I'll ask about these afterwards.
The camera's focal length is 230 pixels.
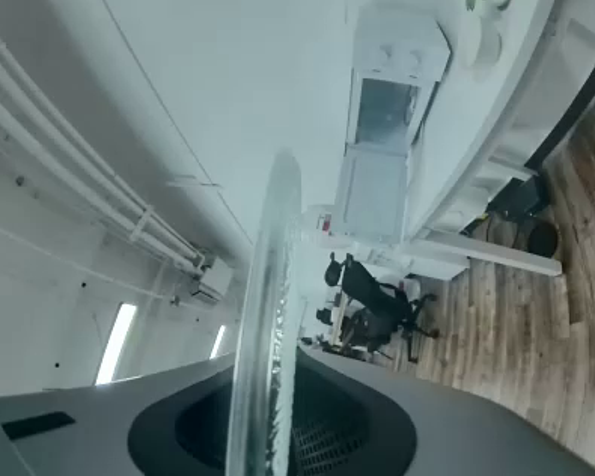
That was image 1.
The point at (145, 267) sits 2.92 m from the camera.
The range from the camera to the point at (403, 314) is 1.91 m.
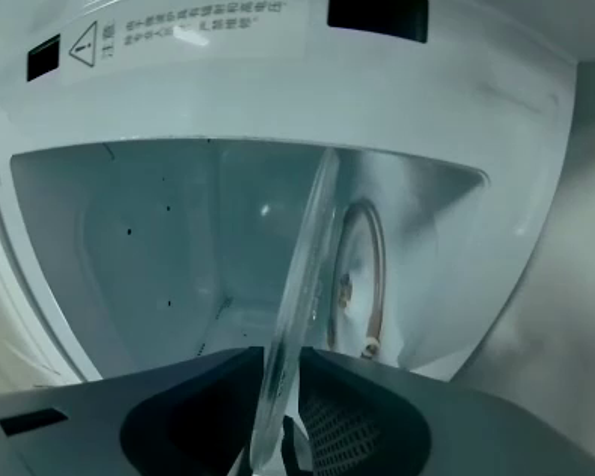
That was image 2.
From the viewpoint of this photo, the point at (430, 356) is 0.09 m away.
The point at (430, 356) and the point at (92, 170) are 0.21 m apart.
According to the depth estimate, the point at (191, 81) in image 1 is 1.02 m from the camera.
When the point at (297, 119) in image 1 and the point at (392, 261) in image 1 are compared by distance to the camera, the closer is the point at (297, 119) in image 1.
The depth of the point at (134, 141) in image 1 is 1.53 m.
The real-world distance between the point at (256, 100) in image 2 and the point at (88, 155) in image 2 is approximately 0.13 m.
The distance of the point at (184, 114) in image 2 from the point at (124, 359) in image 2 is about 0.19 m.
